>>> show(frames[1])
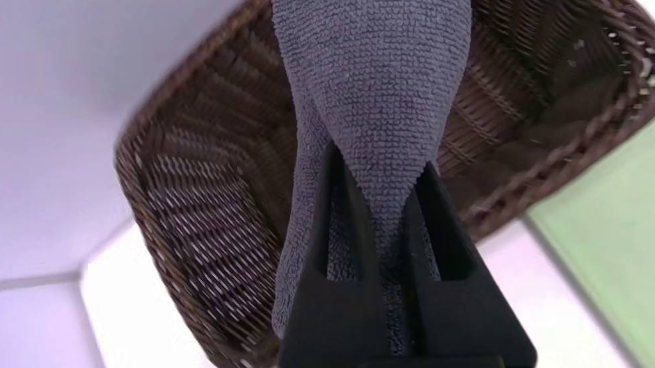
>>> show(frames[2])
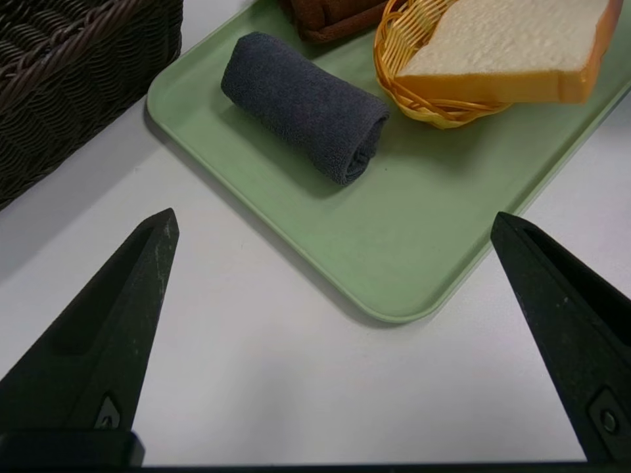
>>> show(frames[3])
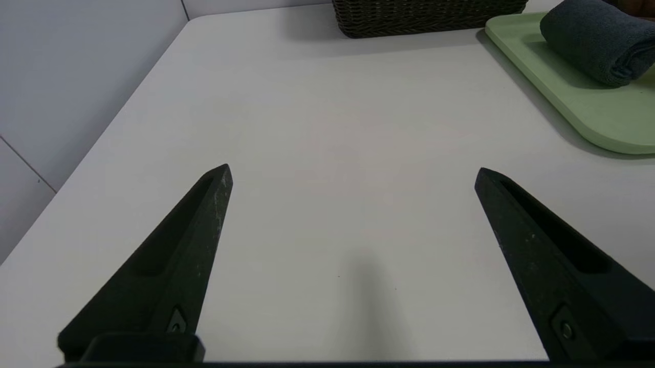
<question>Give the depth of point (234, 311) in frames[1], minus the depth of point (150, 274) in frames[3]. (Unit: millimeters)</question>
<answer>214 mm</answer>
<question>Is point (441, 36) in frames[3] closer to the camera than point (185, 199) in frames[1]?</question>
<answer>no</answer>
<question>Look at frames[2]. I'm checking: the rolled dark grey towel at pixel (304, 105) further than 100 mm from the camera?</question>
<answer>yes</answer>
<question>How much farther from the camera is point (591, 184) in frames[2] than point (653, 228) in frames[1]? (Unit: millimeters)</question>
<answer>43 mm</answer>
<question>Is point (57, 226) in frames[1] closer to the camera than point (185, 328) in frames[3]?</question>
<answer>no</answer>
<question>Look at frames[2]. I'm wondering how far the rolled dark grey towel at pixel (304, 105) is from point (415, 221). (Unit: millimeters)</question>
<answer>about 104 mm</answer>
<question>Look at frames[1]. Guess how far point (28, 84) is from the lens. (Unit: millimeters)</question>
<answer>about 270 mm</answer>
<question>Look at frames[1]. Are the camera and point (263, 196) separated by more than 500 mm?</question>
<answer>no</answer>
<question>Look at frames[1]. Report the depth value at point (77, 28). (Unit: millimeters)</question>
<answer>about 255 mm</answer>
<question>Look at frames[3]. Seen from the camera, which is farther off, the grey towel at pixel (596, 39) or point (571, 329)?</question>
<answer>the grey towel at pixel (596, 39)</answer>
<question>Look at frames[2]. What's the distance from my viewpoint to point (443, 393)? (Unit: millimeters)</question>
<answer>about 247 mm</answer>
